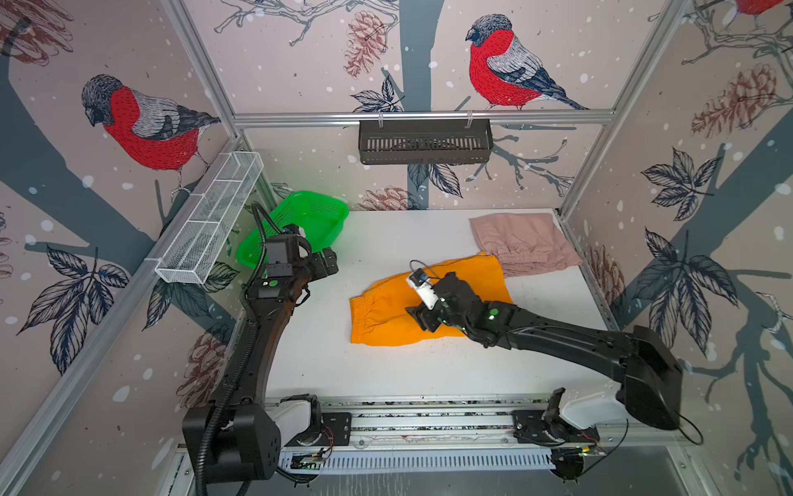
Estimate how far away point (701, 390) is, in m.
0.684
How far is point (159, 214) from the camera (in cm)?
69.8
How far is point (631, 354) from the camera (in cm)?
46.3
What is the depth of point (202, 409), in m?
0.389
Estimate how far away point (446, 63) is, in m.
0.860
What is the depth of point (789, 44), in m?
0.512
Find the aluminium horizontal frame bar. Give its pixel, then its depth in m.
(596, 117), 0.939 m
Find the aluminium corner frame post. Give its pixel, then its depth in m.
(673, 10), 0.729 m
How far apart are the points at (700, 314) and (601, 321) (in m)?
0.291
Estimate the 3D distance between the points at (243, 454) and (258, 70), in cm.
91.3
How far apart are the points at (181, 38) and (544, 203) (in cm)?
127.2
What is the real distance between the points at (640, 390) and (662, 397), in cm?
2.6
